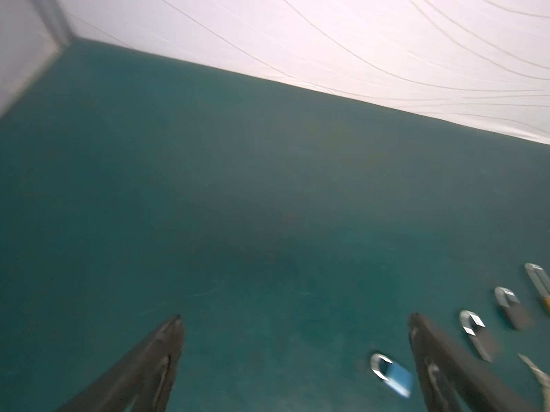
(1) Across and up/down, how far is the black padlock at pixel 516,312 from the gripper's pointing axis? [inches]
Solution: It's 12.2 inches right and 7.5 inches down.
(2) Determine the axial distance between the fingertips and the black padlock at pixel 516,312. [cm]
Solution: 15.4 centimeters.
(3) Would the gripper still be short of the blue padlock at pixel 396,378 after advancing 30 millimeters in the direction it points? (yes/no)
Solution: yes
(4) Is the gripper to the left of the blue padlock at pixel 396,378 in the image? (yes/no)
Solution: yes
